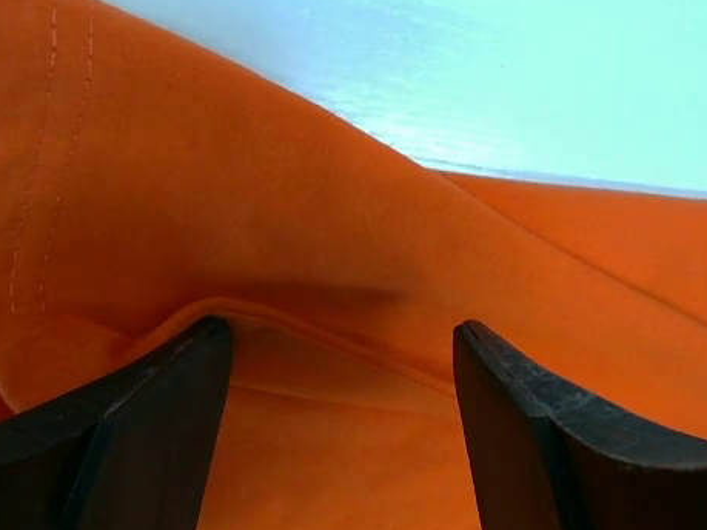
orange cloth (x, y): (x=245, y=222)
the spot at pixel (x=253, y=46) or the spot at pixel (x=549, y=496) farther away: spot at pixel (x=253, y=46)
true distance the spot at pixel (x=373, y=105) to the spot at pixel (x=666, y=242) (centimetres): 11
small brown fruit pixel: no small brown fruit visible
